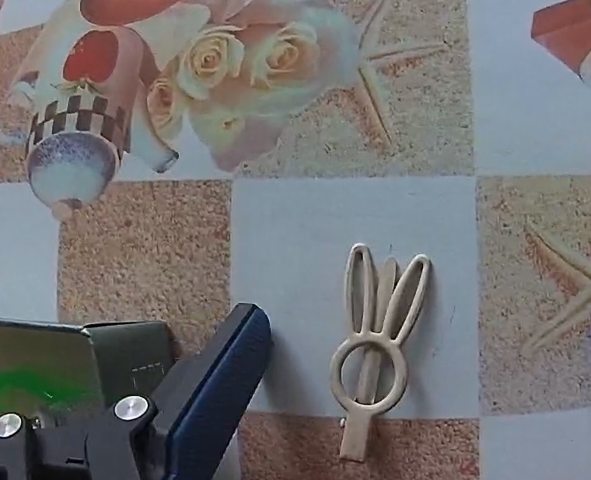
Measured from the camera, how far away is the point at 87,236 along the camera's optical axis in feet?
0.488

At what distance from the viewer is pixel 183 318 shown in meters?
0.137

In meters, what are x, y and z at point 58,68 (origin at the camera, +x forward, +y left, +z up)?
(0.159, 0.094, 0.059)

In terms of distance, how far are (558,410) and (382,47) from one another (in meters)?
0.112

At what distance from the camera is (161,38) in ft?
0.480

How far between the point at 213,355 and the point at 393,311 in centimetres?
4.7

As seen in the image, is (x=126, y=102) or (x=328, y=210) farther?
(x=126, y=102)

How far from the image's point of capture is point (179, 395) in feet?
0.286

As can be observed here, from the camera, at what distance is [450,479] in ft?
0.374

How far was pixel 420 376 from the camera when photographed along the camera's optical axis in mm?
118

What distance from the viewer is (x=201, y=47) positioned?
0.465 ft

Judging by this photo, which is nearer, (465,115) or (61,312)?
(465,115)

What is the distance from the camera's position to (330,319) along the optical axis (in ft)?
0.411

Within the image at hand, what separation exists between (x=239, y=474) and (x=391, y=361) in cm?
5.8

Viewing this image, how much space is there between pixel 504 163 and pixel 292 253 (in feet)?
0.201

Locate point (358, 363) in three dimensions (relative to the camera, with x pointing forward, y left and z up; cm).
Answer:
(12.3, -1.5, -3.2)

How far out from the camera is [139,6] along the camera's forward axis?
15.1 cm

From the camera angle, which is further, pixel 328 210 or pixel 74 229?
pixel 74 229

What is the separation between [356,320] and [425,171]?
0.043 m

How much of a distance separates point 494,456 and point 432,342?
1.44 inches

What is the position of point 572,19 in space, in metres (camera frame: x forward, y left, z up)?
(0.111, -0.078, 0.064)
